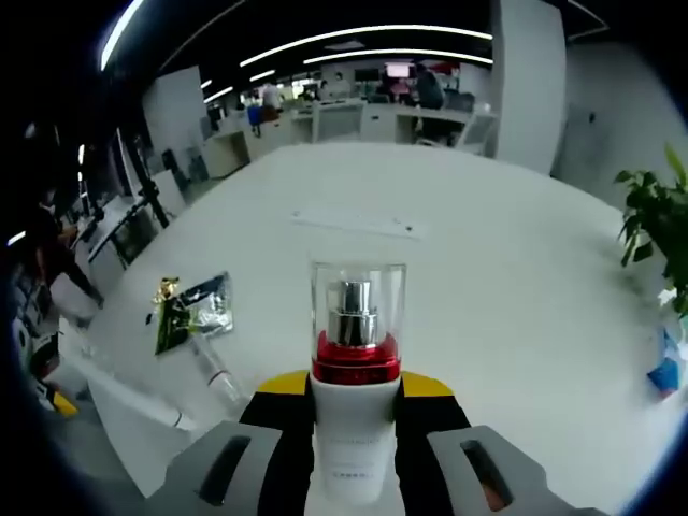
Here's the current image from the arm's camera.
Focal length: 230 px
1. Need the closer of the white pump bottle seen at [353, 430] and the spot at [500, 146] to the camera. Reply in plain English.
The white pump bottle seen at [353, 430] sits closer.
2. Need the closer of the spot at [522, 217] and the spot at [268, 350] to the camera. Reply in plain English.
The spot at [268, 350] sits closer.
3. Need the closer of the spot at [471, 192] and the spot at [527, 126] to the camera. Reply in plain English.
The spot at [471, 192] sits closer.
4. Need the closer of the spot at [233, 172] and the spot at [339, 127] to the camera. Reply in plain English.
The spot at [339, 127] sits closer.
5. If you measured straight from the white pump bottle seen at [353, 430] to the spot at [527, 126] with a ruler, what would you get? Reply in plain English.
About 2781 millimeters, straight-line.
